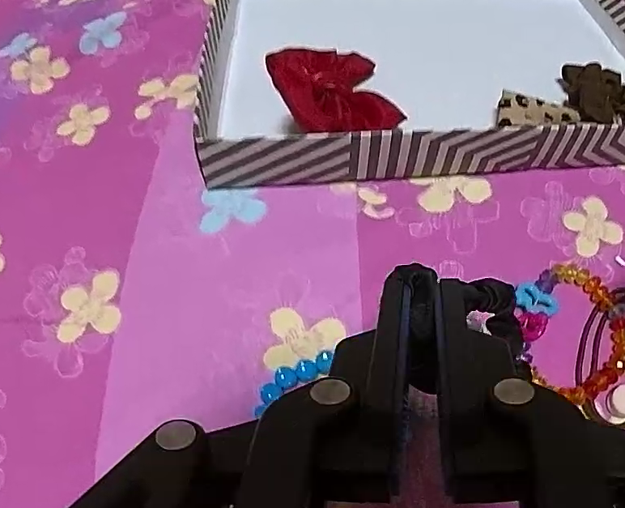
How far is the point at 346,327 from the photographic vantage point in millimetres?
220

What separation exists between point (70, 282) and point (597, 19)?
0.453 meters

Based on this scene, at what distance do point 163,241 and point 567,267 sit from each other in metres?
0.203

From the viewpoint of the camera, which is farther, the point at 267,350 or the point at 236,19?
the point at 236,19

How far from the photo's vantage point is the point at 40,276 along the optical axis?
0.236 meters

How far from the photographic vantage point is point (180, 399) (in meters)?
0.204

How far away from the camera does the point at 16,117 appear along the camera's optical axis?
29.9 centimetres

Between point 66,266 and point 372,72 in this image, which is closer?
point 66,266

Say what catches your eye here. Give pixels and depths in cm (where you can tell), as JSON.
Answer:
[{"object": "red velvet bow", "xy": [331, 93], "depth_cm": 26.8}, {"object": "brown scrunchie", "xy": [610, 93], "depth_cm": 26.0}, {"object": "black scrunchie", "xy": [493, 300], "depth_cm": 15.4}, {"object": "blue bead bracelet", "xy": [295, 377]}, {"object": "striped shallow box", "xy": [457, 154], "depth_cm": 24.8}, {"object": "orange bead bracelet", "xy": [594, 336]}]

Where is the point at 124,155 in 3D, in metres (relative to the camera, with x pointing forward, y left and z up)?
(0.279, 0.114, 0.053)

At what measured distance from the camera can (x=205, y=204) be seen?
0.259 m

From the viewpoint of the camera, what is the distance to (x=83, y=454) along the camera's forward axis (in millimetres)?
189

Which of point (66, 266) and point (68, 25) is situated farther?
point (68, 25)

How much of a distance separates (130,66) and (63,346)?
206 millimetres

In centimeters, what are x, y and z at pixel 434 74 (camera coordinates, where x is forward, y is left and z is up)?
(31.2, -8.0, 12.0)

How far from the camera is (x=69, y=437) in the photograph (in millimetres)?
193

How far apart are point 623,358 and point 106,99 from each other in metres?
0.341

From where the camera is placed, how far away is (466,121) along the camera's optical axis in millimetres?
289
